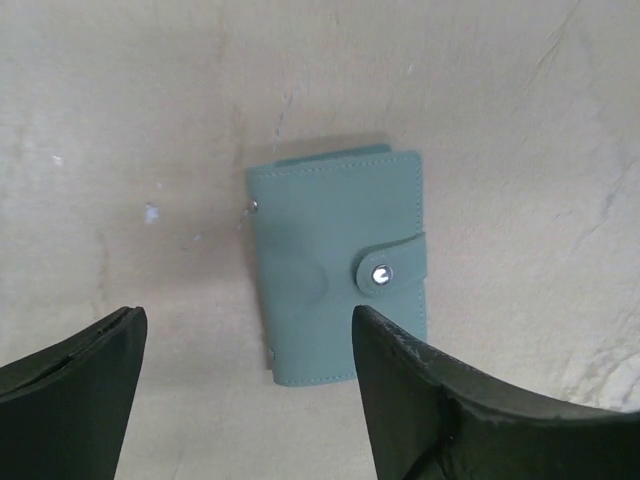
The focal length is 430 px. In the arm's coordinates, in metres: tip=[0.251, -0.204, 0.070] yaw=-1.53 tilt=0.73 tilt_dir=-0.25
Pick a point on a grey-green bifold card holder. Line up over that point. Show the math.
Grey-green bifold card holder: pixel (336, 200)
Spot straight below the gripper: (223, 281)
Offset right in the picture: about 0.046 m
Offset up in the picture: about 0.039 m
Picture right, in the arm's axes = (cos(yaw), sin(yaw)) = (cos(-1.53), sin(-1.53)) = (0.041, -0.999)
Picture up, in the arm's axes = (-sin(yaw), cos(yaw)) = (0.999, 0.041)
Move = offset right * picture right + offset up * picture up = 0.046 * (0.041, -0.999) + 0.039 * (0.999, 0.041) = (0.041, -0.044) m
New position = tip + move = (0.251, -0.204) + (0.041, -0.044) = (0.292, -0.248) m
Length of the move = sqrt(0.041^2 + (-0.044)^2) = 0.060 m
Lined up already (within 0.02 m)? 0.060 >= 0.02, so no
